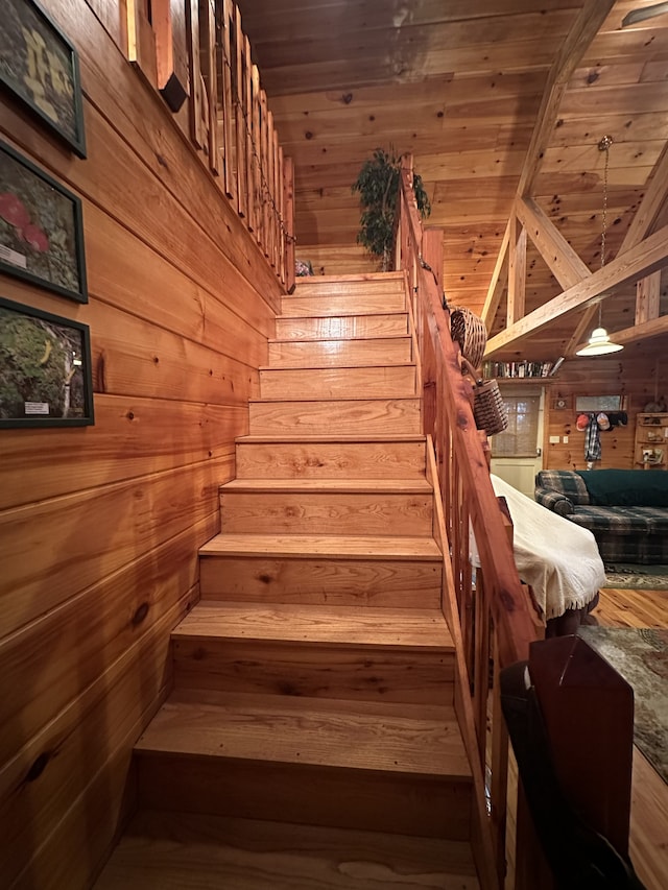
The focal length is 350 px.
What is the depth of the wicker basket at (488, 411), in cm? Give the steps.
Opposite edges: (481, 381), (495, 435)
Actual span: about 21.7 cm
Apparent span = sqrt((495 - 481)^2 + (435 - 381)^2) = 56 px
Depth = focal length * actual span / apparent span = 350 * 21.7 / 56 = 135.6 cm
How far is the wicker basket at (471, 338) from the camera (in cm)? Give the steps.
Opposite edges: (471, 311), (473, 367)
Actual span: about 24.0 cm
Apparent span = sqrt((473 - 471)^2 + (367 - 311)^2) = 56 px
Depth = focal length * actual span / apparent span = 350 * 24.0 / 56 = 150.0 cm
